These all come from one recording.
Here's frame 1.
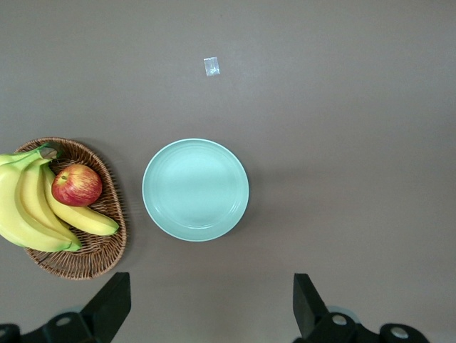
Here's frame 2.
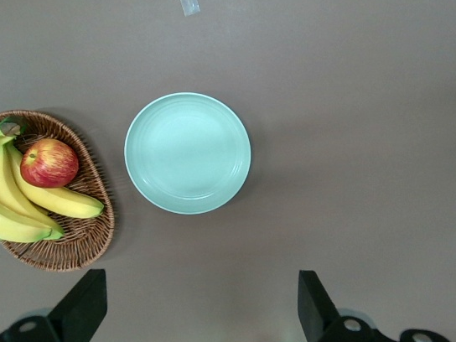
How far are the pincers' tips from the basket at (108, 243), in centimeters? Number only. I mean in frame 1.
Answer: 44.7
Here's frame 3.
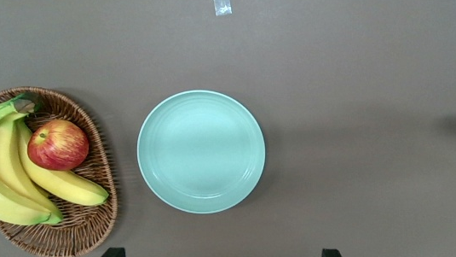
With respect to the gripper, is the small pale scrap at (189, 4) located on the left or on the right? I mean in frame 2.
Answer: left
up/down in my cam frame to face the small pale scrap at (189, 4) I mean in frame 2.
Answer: up
